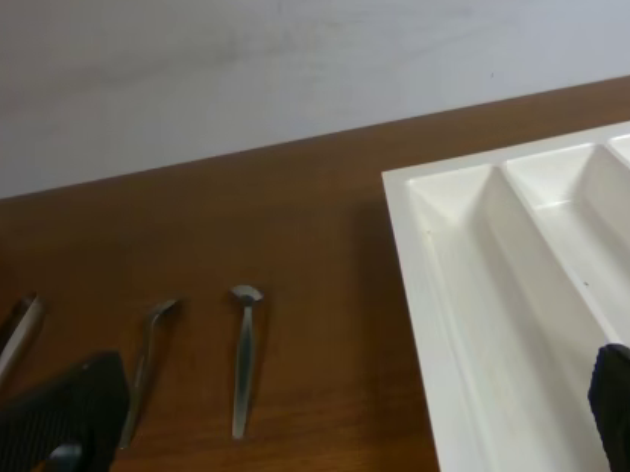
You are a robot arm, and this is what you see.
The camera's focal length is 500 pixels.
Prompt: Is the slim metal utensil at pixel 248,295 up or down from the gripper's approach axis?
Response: down

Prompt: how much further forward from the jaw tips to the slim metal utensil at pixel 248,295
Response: about 0.246 metres

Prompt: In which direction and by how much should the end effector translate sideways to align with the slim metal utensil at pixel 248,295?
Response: left by 0.091 metres

